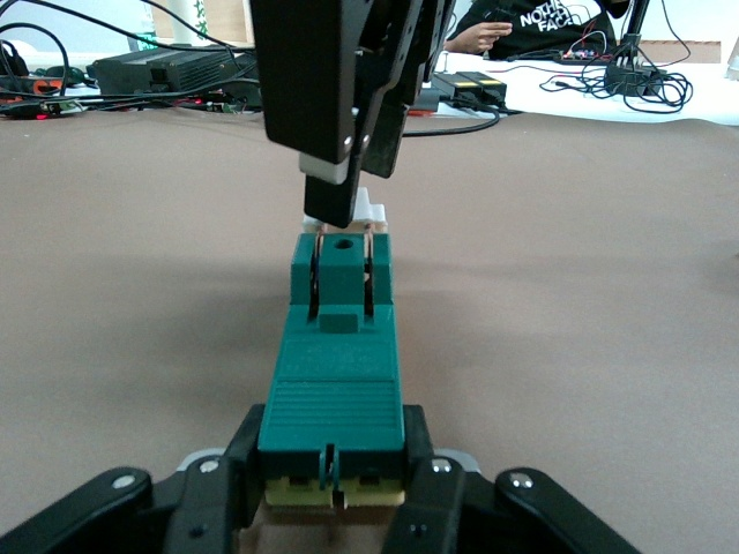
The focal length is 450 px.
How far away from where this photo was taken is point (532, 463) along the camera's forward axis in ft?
0.516

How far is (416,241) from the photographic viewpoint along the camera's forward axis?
0.967ft

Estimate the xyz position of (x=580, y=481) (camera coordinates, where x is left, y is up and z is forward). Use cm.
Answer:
(-7.1, -6.8, 15.2)

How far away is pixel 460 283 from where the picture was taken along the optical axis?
0.254m

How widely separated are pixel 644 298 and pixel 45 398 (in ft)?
0.955

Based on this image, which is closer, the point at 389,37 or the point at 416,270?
the point at 389,37

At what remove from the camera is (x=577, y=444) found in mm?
164

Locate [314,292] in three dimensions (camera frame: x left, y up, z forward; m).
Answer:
(0.024, -0.004, 0.182)

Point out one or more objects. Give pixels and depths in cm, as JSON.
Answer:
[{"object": "load switch", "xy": [334, 382], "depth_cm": 14.7}]

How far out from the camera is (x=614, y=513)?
0.143m

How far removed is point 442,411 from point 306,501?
0.215 feet

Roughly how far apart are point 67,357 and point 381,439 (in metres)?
0.159

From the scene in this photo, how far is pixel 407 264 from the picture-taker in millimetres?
270

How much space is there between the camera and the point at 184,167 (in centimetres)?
41.1

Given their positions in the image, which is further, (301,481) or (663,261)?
(663,261)

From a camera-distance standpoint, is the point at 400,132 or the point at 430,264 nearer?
the point at 400,132

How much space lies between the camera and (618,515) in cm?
14.2

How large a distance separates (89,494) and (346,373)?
7.6 centimetres
